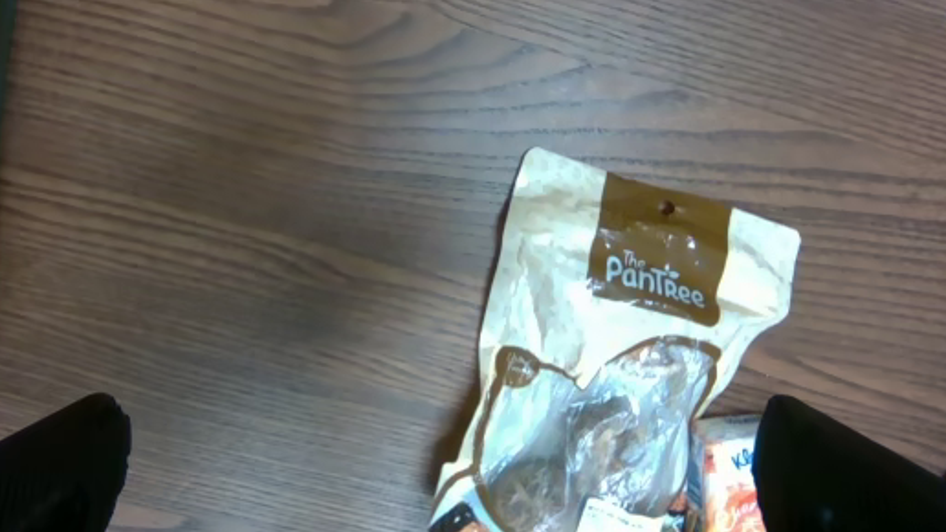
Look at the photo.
For alignment with the pouch located at column 633, row 343, would you move the gripper left or right? right
Along the viewing direction, how far away is the pouch located at column 633, row 343? 29.2 centimeters
